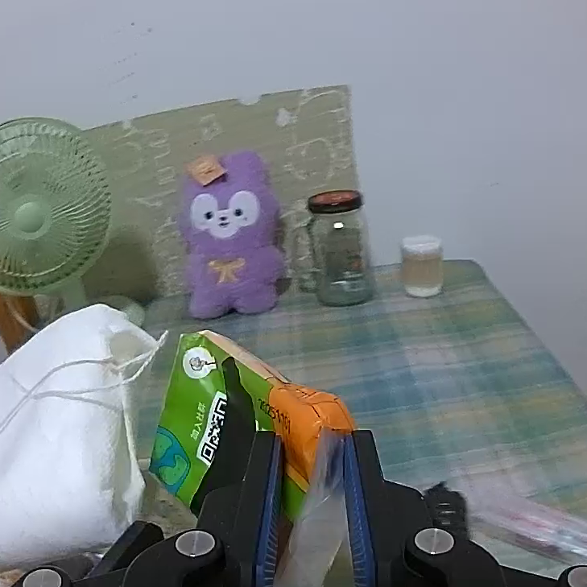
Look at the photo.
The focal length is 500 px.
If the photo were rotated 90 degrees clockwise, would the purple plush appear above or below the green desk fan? Below.
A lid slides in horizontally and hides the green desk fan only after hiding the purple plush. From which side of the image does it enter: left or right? Right.
